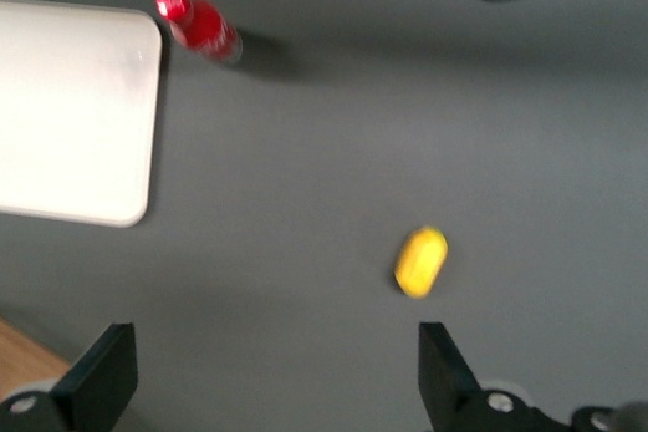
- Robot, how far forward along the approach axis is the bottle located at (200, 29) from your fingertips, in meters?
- roughly 0.331 meters
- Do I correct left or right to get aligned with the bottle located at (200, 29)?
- left
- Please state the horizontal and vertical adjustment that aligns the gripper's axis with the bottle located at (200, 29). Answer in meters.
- left: 0.090 meters / up: 0.147 meters
